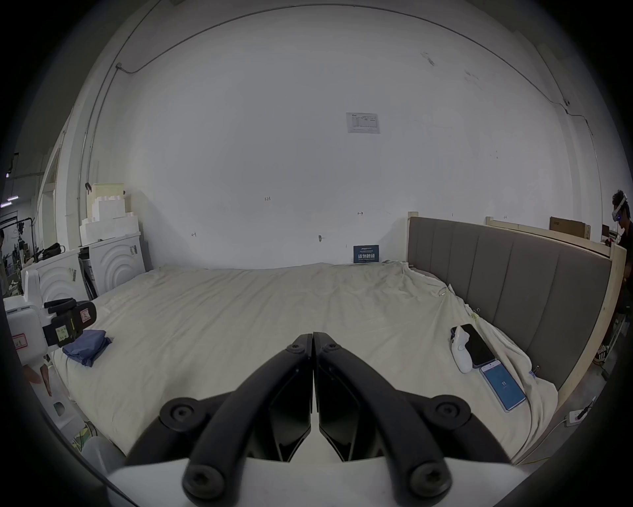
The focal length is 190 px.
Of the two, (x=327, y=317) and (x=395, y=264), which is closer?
(x=327, y=317)

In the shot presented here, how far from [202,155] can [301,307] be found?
1312 mm

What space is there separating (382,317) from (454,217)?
1113 millimetres

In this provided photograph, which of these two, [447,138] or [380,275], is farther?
[447,138]

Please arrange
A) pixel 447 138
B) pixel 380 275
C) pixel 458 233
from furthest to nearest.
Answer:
pixel 447 138 > pixel 380 275 > pixel 458 233

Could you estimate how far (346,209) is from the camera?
1.18 meters

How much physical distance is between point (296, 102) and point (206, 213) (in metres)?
1.03

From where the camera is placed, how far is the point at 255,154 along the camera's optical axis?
3.655ft

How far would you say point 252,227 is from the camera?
1226 millimetres

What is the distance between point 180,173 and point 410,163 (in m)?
1.73

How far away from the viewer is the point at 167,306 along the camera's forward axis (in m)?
0.63

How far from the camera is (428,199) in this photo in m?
1.13

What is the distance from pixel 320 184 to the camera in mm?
1153

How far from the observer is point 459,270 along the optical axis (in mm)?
575

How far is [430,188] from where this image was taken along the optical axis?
111.7cm

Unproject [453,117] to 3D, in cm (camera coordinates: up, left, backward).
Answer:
(108.3, -108.8, -95.9)

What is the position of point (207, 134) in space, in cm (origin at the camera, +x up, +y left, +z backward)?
(90.0, 82.7, -107.5)

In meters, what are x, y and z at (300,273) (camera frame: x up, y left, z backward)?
(-0.112, 0.095, -1.066)

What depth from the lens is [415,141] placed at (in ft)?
3.43

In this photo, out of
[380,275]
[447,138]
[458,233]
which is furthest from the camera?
[447,138]

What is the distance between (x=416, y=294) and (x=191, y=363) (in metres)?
0.80

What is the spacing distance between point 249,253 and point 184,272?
0.51m

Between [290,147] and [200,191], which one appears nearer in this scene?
[290,147]
